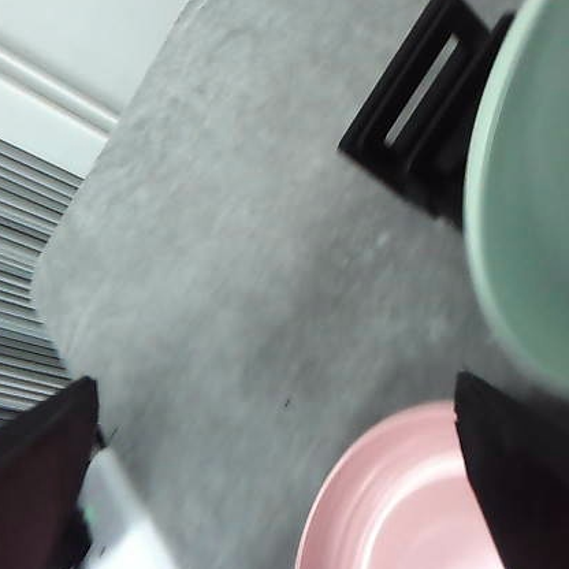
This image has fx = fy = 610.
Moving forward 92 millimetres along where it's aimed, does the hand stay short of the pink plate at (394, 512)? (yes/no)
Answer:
Yes.
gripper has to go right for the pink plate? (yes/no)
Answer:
Yes.
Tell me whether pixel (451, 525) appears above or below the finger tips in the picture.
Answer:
Below.
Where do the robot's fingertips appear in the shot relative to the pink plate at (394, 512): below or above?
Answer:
Above.
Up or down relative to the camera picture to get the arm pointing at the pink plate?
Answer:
down
